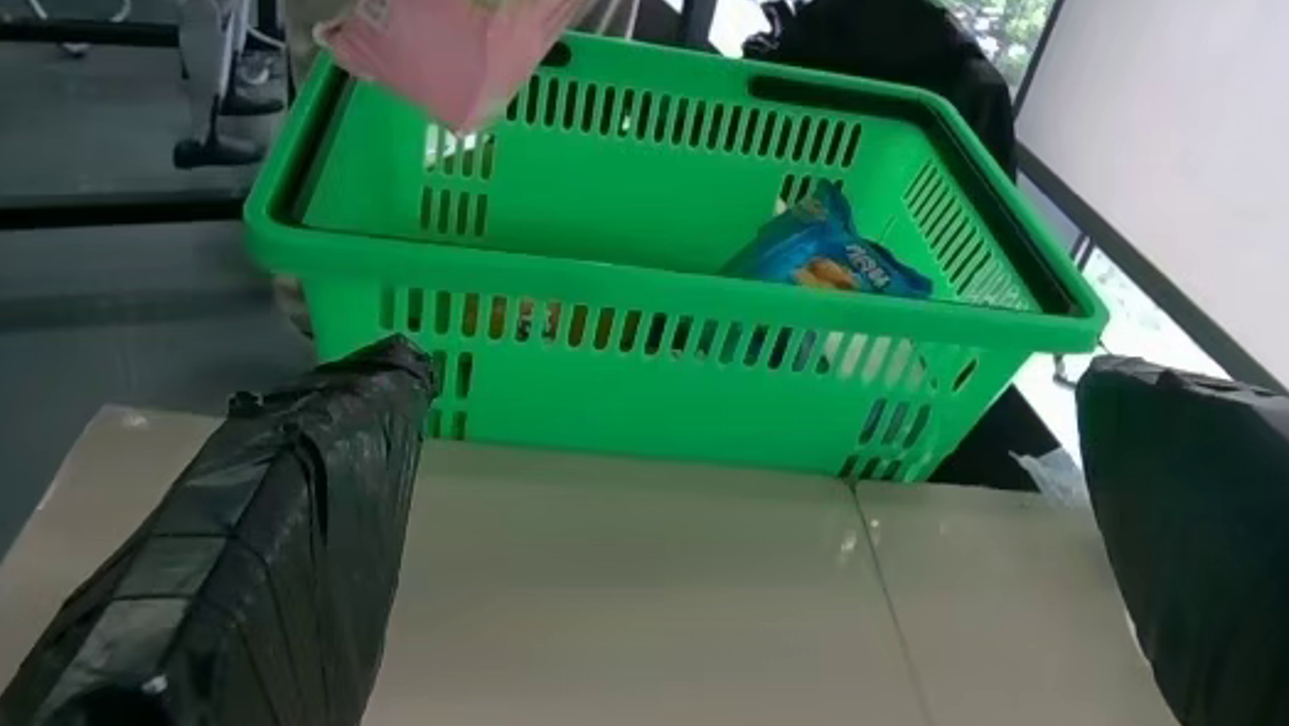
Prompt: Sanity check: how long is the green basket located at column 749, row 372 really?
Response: Around 0.399m

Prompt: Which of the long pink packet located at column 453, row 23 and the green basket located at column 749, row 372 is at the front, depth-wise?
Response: The long pink packet

